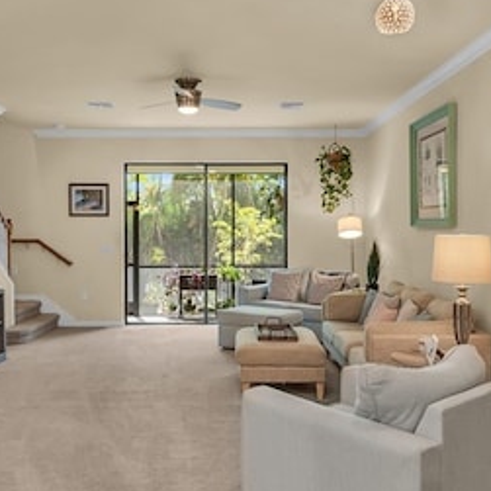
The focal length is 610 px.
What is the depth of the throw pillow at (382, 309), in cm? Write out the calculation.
Endpoints: (364, 318), (396, 318)
True size ≈ 28.4 cm
Apparent size = 396 - 364 = 32 px
Distance from the camera = focal length · true size / apparent size = 610 · 28.4 / 32 = 541.4 cm
